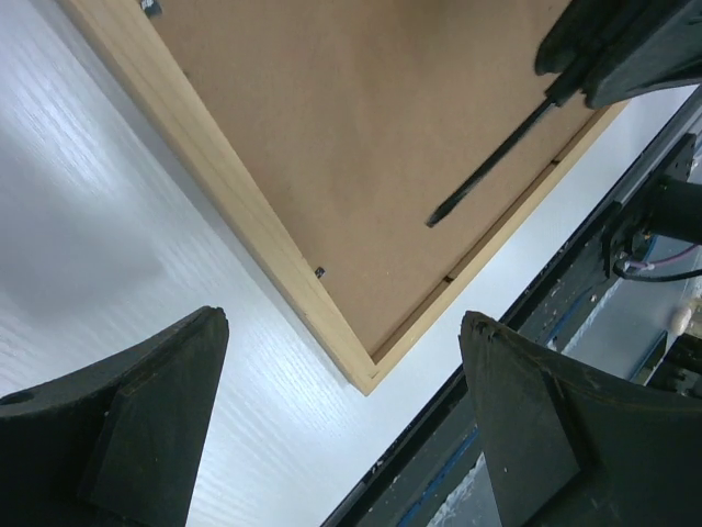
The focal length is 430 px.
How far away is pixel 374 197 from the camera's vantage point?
0.703ft

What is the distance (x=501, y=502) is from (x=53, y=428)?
0.102 m

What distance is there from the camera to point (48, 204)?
13.4 cm

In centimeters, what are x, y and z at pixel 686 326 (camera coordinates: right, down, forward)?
(63.9, 11.6, 81.4)

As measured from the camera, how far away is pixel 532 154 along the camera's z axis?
0.955 feet

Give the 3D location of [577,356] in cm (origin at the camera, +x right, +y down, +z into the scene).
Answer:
(27.1, 10.9, 51.5)

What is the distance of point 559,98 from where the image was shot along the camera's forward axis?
0.161 meters

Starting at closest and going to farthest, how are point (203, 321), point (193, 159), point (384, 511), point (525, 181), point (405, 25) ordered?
point (203, 321), point (193, 159), point (405, 25), point (525, 181), point (384, 511)

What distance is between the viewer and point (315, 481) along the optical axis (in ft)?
0.892

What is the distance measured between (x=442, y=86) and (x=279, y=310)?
0.139 m

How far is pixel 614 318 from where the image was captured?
0.564 meters

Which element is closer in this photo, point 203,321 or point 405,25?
point 203,321

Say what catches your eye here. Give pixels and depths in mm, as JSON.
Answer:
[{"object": "small dark clip", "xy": [319, 272], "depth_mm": 209}]

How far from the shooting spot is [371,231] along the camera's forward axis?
22.1cm

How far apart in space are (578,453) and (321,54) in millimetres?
160

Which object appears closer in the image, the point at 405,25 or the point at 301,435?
the point at 405,25

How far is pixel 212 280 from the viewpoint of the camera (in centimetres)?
17.8

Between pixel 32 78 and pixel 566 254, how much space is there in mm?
426
